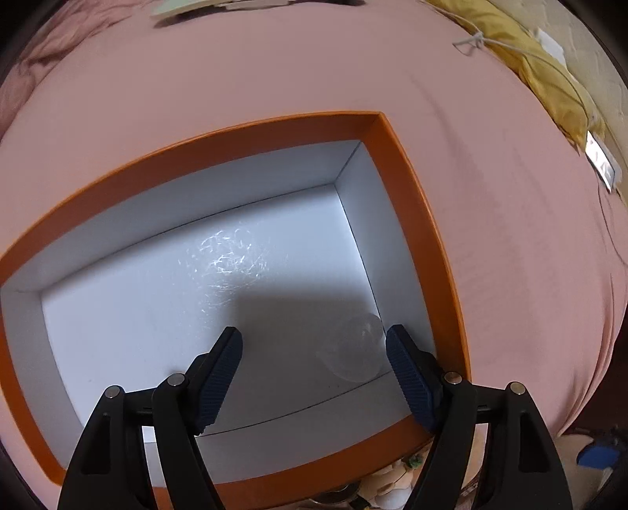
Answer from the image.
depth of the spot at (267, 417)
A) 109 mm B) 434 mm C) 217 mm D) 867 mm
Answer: A
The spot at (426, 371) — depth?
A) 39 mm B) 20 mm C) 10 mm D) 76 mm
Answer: D
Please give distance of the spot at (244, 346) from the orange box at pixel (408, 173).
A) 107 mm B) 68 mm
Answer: A
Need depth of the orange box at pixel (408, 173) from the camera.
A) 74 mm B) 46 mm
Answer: A
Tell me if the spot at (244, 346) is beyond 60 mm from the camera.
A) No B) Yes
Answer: B
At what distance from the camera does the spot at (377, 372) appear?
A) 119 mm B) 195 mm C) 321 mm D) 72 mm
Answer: A
